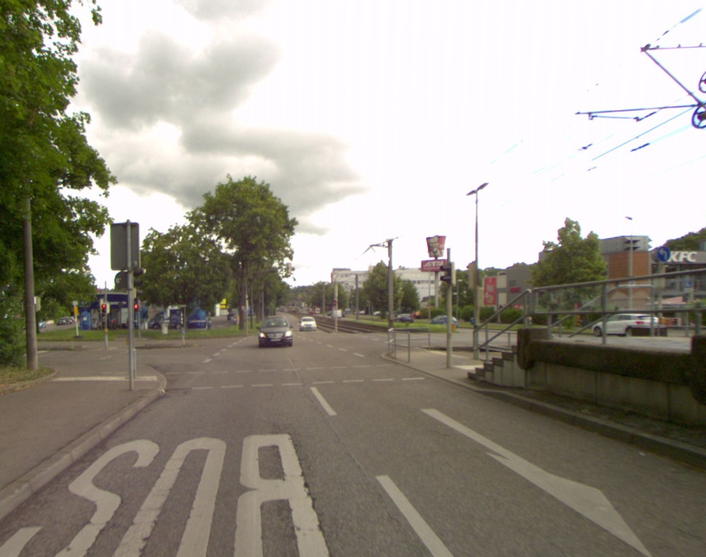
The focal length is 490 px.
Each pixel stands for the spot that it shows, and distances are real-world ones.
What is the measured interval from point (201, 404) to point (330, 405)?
261 centimetres

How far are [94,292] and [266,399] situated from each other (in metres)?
41.6

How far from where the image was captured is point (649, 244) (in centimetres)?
6013

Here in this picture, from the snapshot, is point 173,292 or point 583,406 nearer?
point 583,406

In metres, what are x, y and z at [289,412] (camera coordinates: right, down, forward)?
(-1.14, 2.33, 8.30)

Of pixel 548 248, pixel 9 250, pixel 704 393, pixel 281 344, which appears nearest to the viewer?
pixel 704 393

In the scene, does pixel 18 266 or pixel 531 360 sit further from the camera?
pixel 18 266

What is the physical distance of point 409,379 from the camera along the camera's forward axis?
1225 centimetres

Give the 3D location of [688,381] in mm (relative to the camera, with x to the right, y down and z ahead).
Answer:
(3422, 1117, 5865)

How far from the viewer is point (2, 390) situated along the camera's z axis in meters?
9.36

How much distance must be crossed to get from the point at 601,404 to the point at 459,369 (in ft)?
21.4

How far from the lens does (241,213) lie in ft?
145

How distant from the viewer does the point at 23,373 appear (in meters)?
12.0

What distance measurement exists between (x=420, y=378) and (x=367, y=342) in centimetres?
1450

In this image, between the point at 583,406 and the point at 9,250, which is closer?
the point at 583,406

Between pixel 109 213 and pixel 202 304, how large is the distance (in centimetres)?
2586

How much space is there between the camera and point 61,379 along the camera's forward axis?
39.0 ft

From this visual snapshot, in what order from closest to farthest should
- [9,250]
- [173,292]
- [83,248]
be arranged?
[9,250], [83,248], [173,292]

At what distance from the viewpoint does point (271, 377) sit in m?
13.0

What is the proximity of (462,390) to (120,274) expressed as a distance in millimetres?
7470

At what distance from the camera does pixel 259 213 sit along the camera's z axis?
41322 mm

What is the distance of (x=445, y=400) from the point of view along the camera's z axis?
30.9ft

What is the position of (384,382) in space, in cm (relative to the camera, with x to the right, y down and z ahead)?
(66, 248, 1176)
